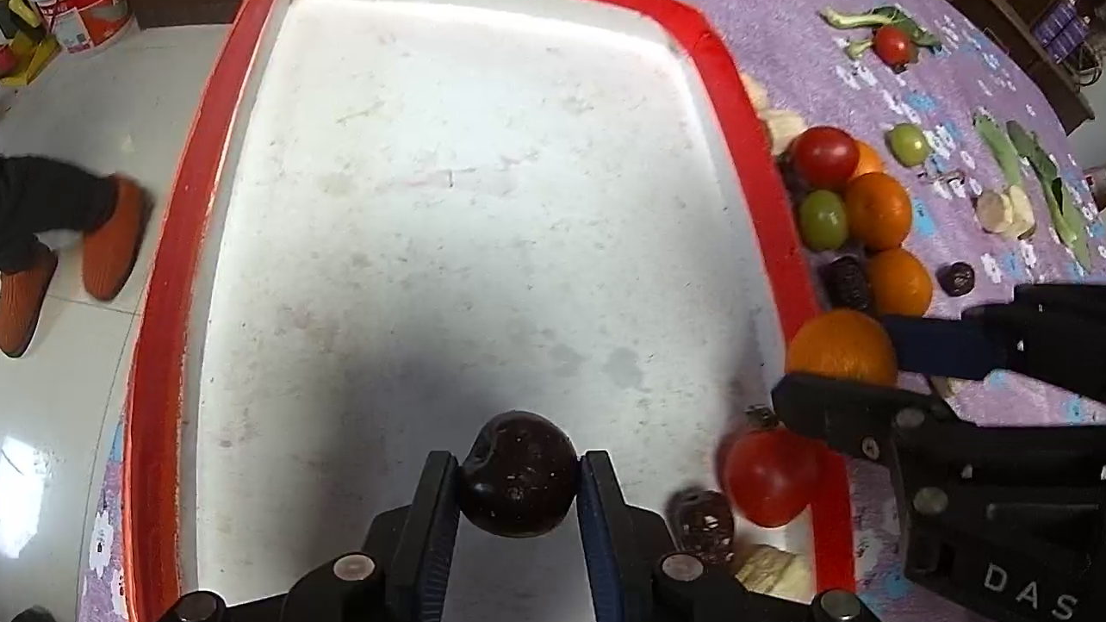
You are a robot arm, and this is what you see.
(1) Tap the dark purple plum on its right side, camera view. Does the dark purple plum end up closer or farther, relative to the dark date?
Solution: farther
(2) If my eyes are on the dark date and I'm where the camera is, should I glance left or right to spot the dark purple plum?
Solution: left
